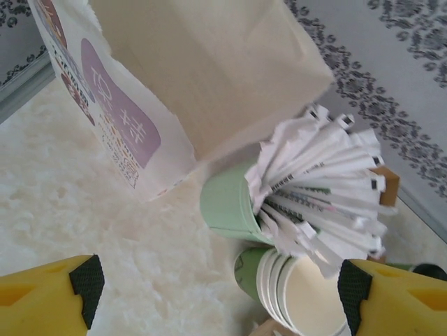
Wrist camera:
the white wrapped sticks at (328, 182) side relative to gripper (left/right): right
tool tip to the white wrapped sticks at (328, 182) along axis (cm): 19.1
